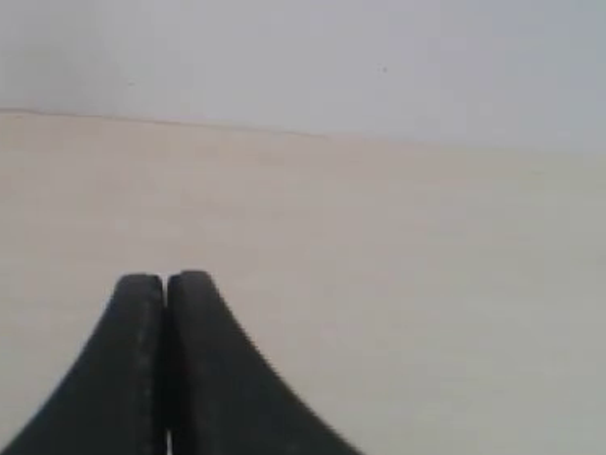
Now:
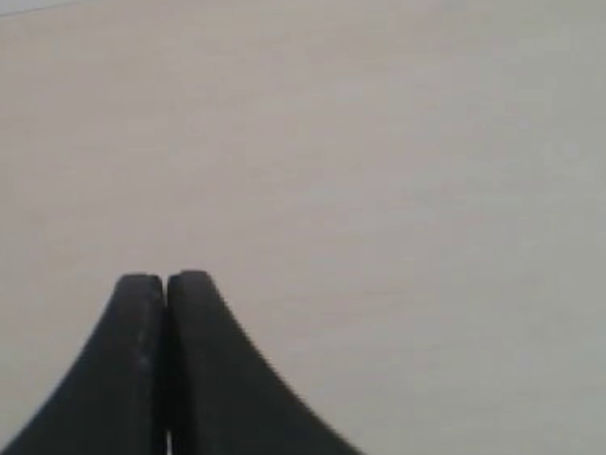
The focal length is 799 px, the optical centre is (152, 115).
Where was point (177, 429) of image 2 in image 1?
on the gripper
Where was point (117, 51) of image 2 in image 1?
[282, 195]
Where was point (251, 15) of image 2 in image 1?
[418, 192]
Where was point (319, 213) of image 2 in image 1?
[454, 443]
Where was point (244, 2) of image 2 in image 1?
[414, 175]
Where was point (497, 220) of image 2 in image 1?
out of view
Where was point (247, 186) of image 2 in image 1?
[387, 389]
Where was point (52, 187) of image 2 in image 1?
hidden
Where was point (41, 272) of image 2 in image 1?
hidden
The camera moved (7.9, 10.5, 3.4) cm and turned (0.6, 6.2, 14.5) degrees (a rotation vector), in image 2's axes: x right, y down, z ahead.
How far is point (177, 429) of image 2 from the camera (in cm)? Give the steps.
Match in image 1: it moves with the camera, so can't triangulate
Estimated depth ≈ 10.1 cm
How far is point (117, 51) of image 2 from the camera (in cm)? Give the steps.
Match in image 1: (282, 195)
Lens distortion: small
Corrected for the turn = (282, 195) rotated by (-0.6, -6.2, -14.5) degrees = (212, 178)
Shift in y = 178 - 51 = 127 px
Pixels from centre = 178 - 115 = 63 px
Depth = (focal length × move down - pixels from centre × move ahead) / shift = (799 × 10.5 - 63 × 3.4) / 127 = (8389.5 - 214.2) / 127 = 8175.3 / 127 = 64.4 cm
